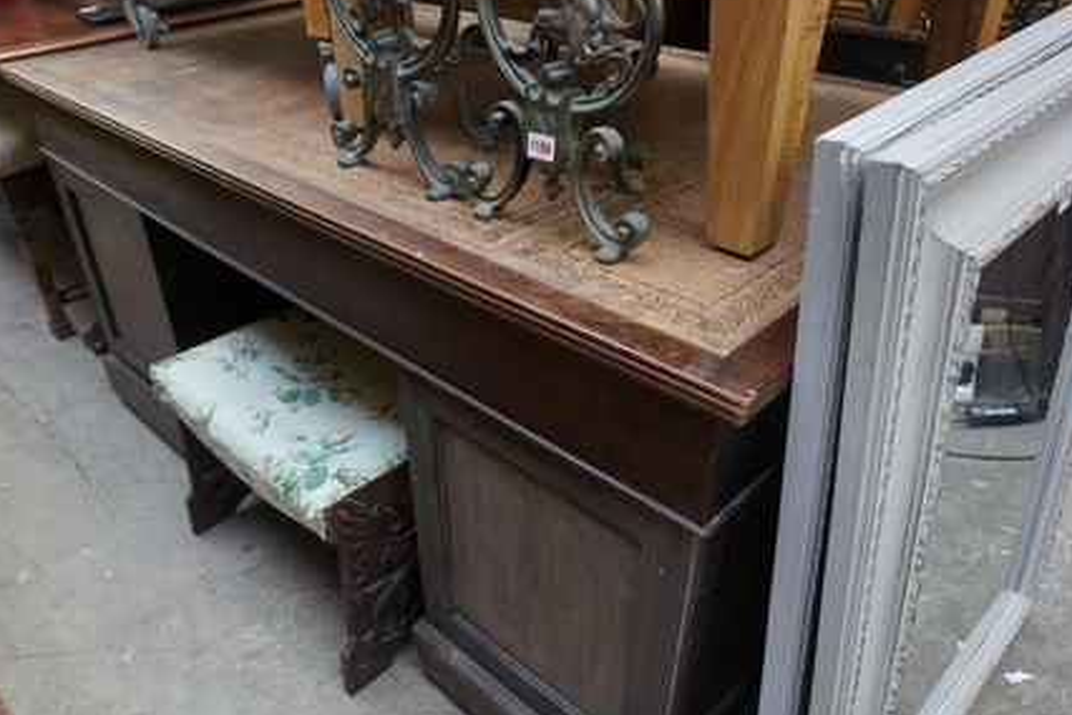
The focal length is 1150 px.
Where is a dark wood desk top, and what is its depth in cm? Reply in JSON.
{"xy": [441, 242], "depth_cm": 134.3}
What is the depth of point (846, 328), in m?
1.07
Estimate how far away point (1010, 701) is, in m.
1.80
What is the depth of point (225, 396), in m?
1.89
